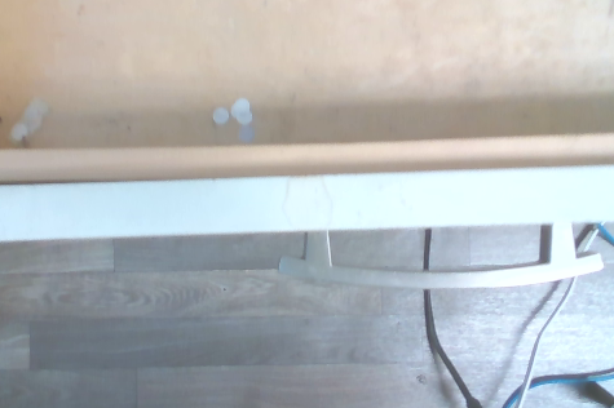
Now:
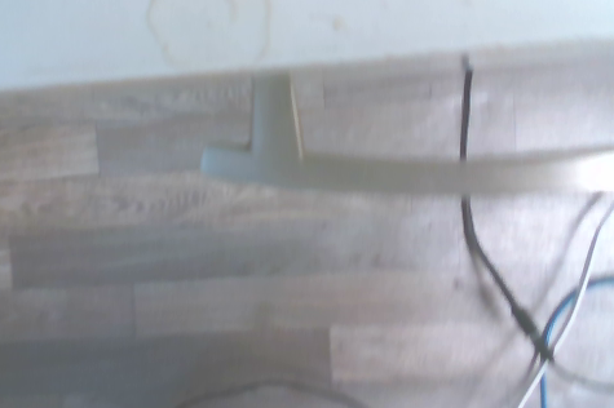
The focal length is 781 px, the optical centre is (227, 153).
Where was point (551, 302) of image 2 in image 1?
[501, 397]
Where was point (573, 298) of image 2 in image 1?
[519, 394]
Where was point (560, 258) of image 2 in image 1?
[508, 358]
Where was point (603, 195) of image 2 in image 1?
[545, 304]
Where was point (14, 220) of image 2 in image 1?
[36, 307]
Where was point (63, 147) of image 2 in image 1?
[84, 244]
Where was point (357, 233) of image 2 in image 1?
[335, 329]
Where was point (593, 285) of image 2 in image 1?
[536, 384]
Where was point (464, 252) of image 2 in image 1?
[427, 350]
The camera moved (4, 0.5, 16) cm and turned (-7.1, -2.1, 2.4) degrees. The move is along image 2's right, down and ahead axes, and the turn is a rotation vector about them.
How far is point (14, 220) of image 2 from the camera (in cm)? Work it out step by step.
Same point in image 1: (36, 307)
Lens distortion: small
With the camera's turn undone = (36, 307) rotated by (7.1, 2.1, -2.4) degrees = (73, 215)
Parallax in x = 73 - 14 = 59 px
Pixels from centre = 73 - 227 = -154 px
Depth = (focal length * move right - pixels from centre * move ahead) / parallax = (781 * 4 - (-154) * 16) / 59 = (3124 - (-2464)) / 59 = 5588 / 59 = 94.7 cm
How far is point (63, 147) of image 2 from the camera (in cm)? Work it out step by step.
Same point in image 1: (84, 244)
Lens distortion: small
With the camera's turn undone = (84, 244) rotated by (7.1, 2.1, -2.4) degrees = (116, 152)
Parallax in x = 116 - 63 = 53 px
Pixels from centre = 116 - 227 = -111 px
Depth = (focal length * move right - pixels from centre * move ahead) / parallax = (781 * 4 - (-111) * 16) / 53 = (3124 - (-1776)) / 53 = 4900 / 53 = 92.5 cm
